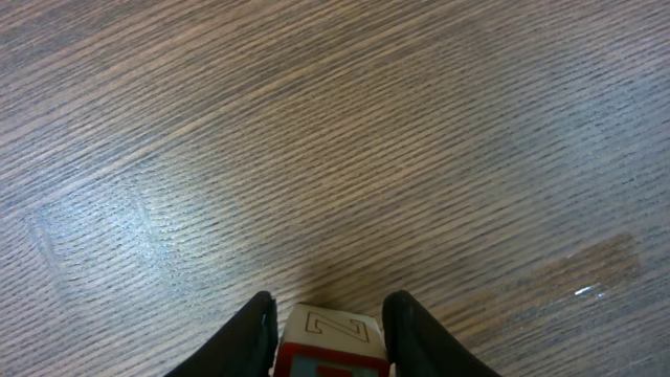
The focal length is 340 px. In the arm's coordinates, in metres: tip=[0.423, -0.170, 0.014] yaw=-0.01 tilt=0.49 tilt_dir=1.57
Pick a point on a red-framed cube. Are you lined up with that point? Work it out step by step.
Red-framed cube: pixel (332, 340)
Where the gripper would land: (332, 309)
Offset right in the picture ≈ 0.000 m
Offset up in the picture ≈ -0.005 m
Picture right, in the arm's axes = (cos(yaw), sin(yaw)) = (cos(-0.01), sin(-0.01)) = (1.000, -0.010)
Picture up, in the arm's axes = (-sin(yaw), cos(yaw)) = (0.010, 1.000)
Move = offset right × picture right + offset up × picture up = 0.000 × (1.000, -0.010) + (-0.005) × (0.010, 1.000) = (0.000, -0.005) m
Goal = tip + move = (0.423, -0.170) + (0.000, -0.005) = (0.423, -0.175) m
Distance to move = √(0.000² + (-0.005)²) = 0.005 m
Lined up (within 0.02 m)? 0.005 < 0.02, so yes
